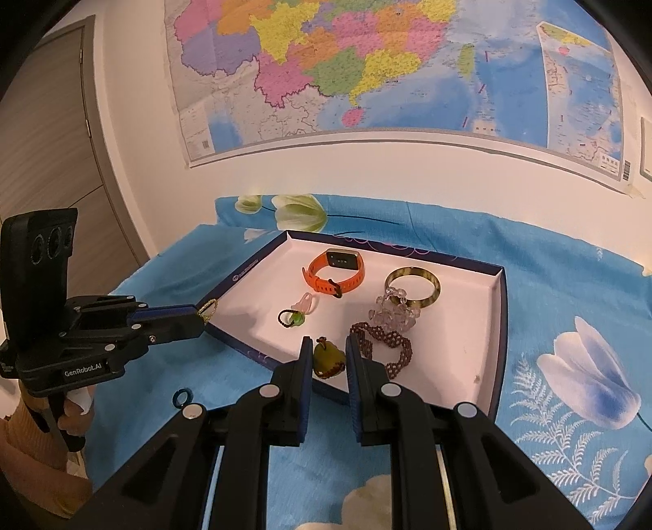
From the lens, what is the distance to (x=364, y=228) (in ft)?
1.25

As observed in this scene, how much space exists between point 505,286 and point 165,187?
3.198 ft

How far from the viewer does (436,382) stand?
17.6 cm

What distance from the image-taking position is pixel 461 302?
0.23 metres

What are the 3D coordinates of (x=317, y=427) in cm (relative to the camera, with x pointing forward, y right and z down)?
(16.5, -0.8, 10.9)

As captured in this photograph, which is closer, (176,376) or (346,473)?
(346,473)

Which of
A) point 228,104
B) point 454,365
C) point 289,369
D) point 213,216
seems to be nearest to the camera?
point 289,369

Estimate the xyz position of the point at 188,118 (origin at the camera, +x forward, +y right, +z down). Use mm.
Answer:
(459, -353, -413)

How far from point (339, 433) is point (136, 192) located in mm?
1330

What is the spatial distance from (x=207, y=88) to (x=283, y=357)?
56.4 centimetres

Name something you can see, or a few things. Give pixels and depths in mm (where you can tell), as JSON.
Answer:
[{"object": "dark blue ring", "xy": [182, 398]}, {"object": "maroon bead bracelet", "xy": [385, 341]}, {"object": "shallow dark-blue tray", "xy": [499, 338], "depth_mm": 172}, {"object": "yellow-green pendant", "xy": [328, 359], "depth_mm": 117}, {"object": "clear bead bracelet", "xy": [393, 312]}, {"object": "orange watch", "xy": [336, 271], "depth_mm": 307}]

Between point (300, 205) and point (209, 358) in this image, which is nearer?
point (209, 358)

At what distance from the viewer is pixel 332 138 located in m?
0.34

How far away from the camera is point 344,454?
145 mm

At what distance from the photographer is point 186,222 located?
2.480 ft

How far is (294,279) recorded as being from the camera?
31.0 centimetres

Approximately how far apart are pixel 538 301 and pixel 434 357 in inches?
5.98

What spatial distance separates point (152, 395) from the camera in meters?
0.19
